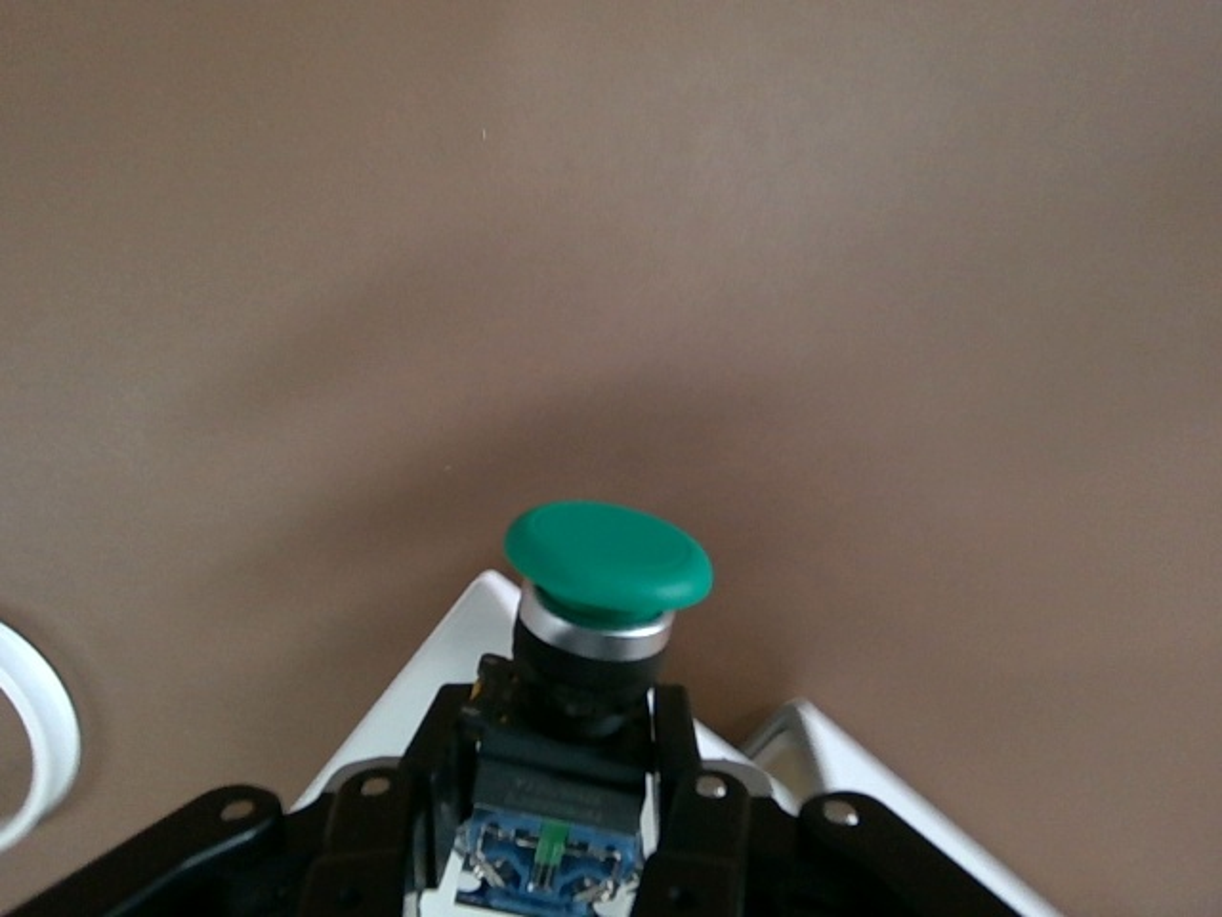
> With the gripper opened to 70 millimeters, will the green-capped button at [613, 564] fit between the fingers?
yes
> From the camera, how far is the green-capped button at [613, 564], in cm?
13.2 centimeters
